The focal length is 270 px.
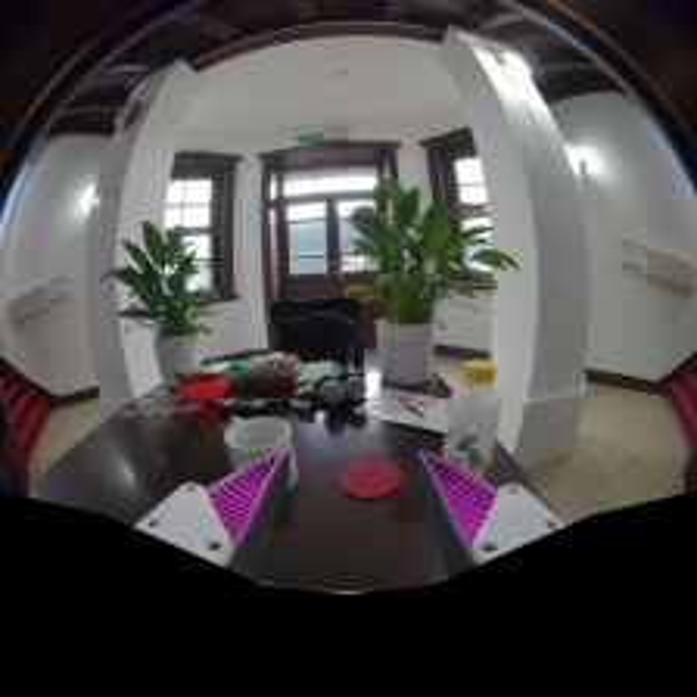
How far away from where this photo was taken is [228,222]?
3.095 meters

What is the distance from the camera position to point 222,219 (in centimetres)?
305.1

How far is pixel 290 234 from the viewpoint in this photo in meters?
3.572

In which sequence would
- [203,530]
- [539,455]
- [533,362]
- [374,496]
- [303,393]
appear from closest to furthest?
[203,530], [374,496], [303,393], [533,362], [539,455]

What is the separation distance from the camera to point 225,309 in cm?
332.3

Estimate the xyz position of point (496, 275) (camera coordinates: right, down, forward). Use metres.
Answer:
(0.805, -0.396, 1.300)

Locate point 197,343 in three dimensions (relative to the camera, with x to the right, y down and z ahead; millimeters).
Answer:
(-485, -12, 776)

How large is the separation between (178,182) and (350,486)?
403.6 cm

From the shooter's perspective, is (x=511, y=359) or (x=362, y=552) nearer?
(x=362, y=552)

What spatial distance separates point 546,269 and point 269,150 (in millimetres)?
3699

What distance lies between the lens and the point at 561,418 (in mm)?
1049

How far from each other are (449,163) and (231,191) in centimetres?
292.4

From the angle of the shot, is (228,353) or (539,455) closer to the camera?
(539,455)

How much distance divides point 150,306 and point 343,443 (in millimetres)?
674

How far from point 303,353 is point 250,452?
886 millimetres

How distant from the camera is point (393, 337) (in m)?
0.676

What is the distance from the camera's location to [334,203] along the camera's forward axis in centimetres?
343.3

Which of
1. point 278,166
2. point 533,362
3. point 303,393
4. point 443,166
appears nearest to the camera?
point 303,393

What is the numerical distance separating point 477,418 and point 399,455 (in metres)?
0.169

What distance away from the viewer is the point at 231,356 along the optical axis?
3.481 metres

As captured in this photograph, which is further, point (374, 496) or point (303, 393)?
point (303, 393)

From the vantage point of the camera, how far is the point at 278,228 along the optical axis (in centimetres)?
347.0

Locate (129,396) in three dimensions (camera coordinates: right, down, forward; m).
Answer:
(-1.245, 0.278, 1.133)
